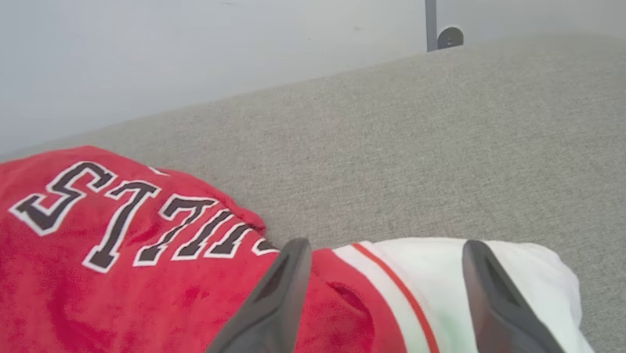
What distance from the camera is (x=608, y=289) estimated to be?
0.561ft

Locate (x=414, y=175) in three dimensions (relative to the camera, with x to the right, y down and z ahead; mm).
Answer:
(67, -1, 249)

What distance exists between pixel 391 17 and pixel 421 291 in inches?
18.73

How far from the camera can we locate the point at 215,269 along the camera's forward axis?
170mm

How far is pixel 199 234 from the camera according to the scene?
0.190 m

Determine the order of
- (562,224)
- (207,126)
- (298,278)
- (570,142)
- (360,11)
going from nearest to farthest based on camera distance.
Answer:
(298,278), (562,224), (570,142), (207,126), (360,11)

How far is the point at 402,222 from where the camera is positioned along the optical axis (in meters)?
0.224

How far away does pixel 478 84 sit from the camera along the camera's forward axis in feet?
1.017

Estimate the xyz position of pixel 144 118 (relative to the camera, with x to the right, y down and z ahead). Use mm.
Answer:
(-154, -54, 392)

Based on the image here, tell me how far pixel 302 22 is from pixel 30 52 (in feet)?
1.106

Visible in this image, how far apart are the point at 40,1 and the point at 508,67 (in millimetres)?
523

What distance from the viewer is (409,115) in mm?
296

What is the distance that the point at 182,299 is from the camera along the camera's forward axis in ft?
0.542

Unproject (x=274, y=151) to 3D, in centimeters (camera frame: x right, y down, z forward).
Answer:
(-2.8, -1.9, 29.8)

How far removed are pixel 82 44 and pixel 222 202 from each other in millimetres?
414

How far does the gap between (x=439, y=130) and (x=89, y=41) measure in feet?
1.526

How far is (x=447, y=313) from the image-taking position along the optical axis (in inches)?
5.32

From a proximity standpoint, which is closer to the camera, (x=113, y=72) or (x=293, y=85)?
(x=293, y=85)

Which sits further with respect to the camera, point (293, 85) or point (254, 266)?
point (293, 85)

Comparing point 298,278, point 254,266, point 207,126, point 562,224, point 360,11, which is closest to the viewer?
point 298,278

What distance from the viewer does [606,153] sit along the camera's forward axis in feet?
0.748

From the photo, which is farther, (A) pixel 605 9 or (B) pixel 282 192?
(A) pixel 605 9

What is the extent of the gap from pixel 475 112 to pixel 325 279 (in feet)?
0.651
